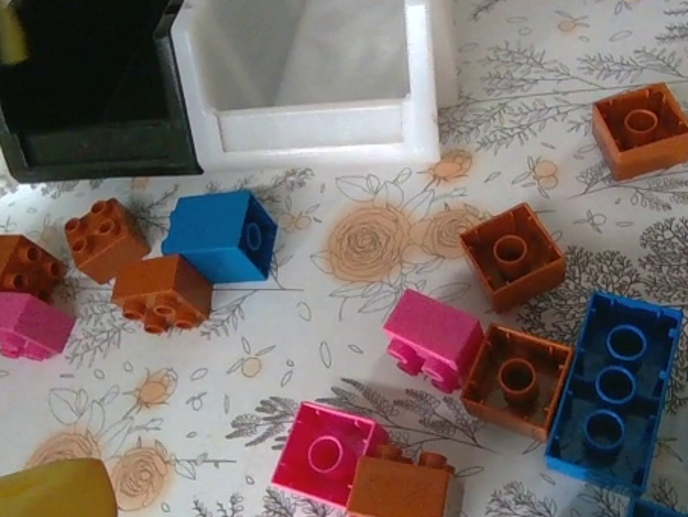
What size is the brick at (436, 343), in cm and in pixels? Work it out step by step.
True span ≈ 3.5 cm
Edge pixels: (387, 318), (472, 361)
Span in the image = √((472 - 387)² + (361 - 318)²) = 95 px
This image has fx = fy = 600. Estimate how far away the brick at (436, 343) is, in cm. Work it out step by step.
Depth = focal length × true span / span in the image = 600 × 3.5 / 95 = 22.1 cm
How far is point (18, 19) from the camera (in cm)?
31.6
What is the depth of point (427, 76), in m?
0.252
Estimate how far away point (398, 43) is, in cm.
34.6
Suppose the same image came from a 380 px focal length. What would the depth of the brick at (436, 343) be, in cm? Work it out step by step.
Depth = focal length × true span / span in the image = 380 × 3.5 / 95 = 14.0 cm
